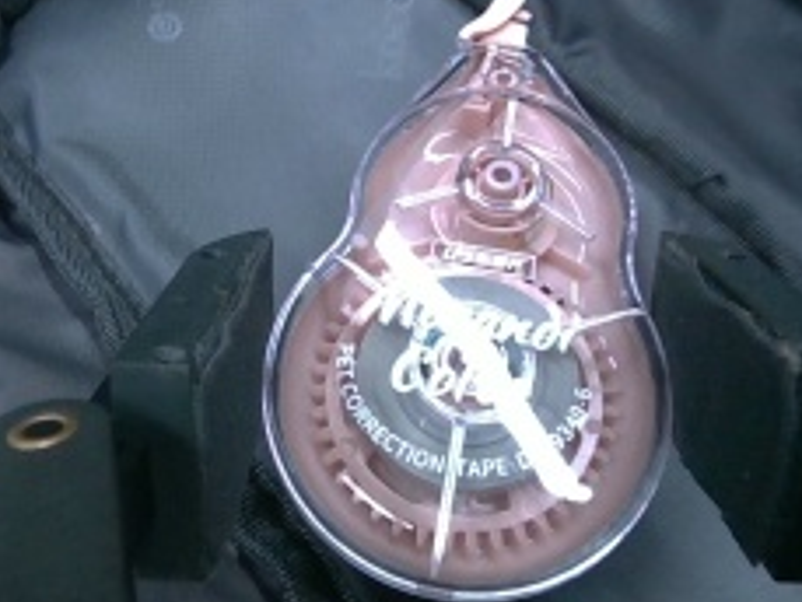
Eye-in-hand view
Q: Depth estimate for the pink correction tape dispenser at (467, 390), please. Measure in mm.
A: 80
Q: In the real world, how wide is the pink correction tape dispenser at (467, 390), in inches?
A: 1.7
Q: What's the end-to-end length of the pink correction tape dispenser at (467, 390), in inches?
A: 2.4
